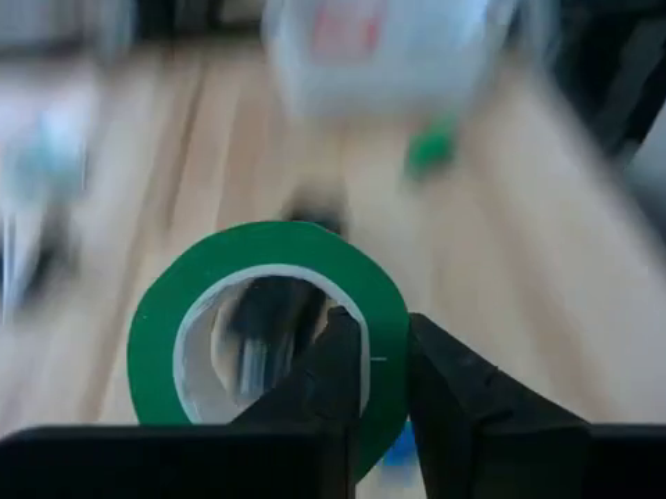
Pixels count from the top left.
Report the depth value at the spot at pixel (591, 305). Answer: ~24.8 cm.
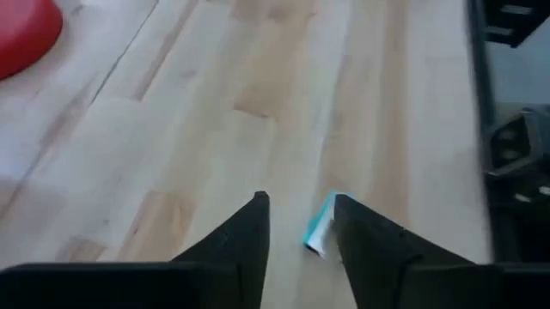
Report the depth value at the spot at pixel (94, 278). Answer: ~3.5 cm.
